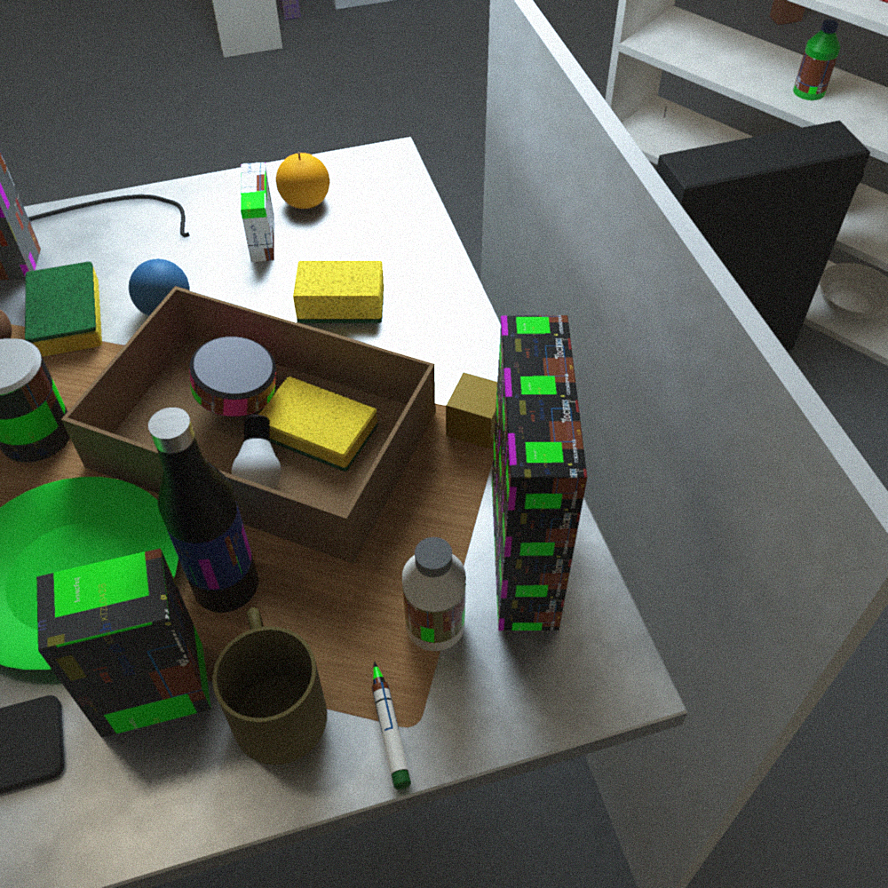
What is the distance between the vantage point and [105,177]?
2.668 m

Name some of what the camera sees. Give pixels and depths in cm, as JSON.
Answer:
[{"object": "bottle", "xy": [202, 517], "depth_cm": 76.3}, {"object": "box", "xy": [122, 642], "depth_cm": 70.0}]

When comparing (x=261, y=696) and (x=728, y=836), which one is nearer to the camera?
(x=261, y=696)

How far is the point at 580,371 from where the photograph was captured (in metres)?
1.220

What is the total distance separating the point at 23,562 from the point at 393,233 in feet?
1.903

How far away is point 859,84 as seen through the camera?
81.23 inches

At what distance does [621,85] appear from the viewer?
2279 millimetres

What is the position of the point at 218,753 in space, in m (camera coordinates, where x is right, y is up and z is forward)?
(-0.184, -0.253, 0.794)

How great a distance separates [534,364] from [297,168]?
57.2 centimetres

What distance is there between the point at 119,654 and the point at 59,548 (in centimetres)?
24.3

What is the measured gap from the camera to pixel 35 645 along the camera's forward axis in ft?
2.767

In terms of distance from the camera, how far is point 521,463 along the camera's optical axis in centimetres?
69.0

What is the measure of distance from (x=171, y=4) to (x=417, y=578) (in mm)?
3071

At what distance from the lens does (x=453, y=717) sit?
0.812 metres

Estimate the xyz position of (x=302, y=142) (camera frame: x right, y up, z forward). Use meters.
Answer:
(-0.403, 0.859, 2.764)

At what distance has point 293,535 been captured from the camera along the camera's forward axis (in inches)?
35.85

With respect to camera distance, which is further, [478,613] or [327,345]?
[327,345]

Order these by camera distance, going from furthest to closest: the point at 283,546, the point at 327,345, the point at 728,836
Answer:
the point at 728,836 → the point at 327,345 → the point at 283,546
